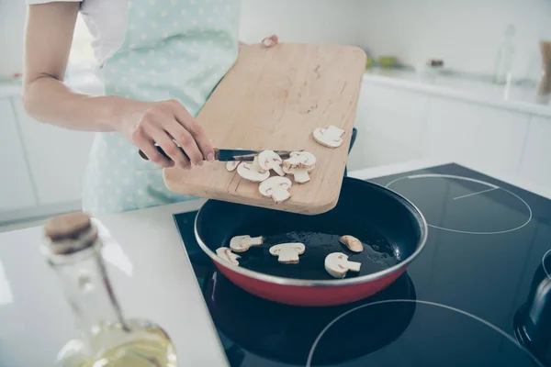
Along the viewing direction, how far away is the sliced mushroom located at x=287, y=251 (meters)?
Roughly 0.664 meters.
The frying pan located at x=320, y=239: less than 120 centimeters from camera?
Yep
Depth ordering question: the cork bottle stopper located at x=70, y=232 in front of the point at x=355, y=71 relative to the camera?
Yep
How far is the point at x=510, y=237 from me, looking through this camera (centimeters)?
Its depth is about 74.4 centimeters.
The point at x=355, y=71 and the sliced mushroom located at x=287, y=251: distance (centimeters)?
~43.1 centimeters
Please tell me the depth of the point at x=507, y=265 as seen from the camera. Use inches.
26.5 inches.
